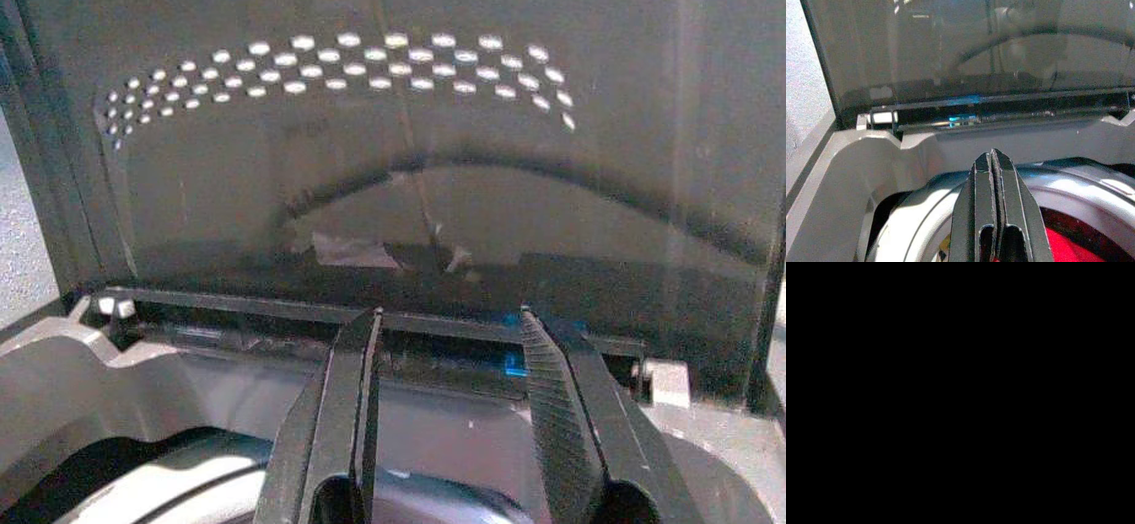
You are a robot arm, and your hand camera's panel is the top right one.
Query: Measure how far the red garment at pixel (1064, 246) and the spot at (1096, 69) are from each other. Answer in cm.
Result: 28.8 cm.
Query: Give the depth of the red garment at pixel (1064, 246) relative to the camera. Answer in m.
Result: 0.373 m.
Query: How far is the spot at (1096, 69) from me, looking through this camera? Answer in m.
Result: 0.290 m.
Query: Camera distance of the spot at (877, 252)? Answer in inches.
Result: 10.2 in.
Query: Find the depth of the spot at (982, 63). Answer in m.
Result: 0.257 m.
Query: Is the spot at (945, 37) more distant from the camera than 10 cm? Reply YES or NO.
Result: YES.
